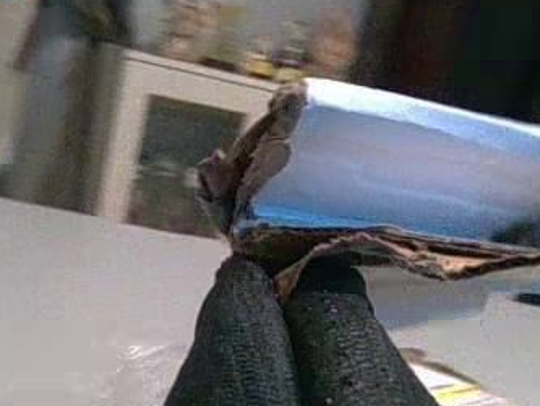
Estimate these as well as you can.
How distant is the spot at [289, 151] from the spot at [257, 340] in centimeters?

3.6

Tell me how much more distant the spot at [346, 159] is than the spot at [232, 392]. (Unit: centimeters)

3.8

Which is farther away in this picture, the spot at [318, 163] or the spot at [257, 340]?

spot at [318, 163]

Please report the distance between the lens and the spot at [485, 267]. (Unit: centimeters)

10.5

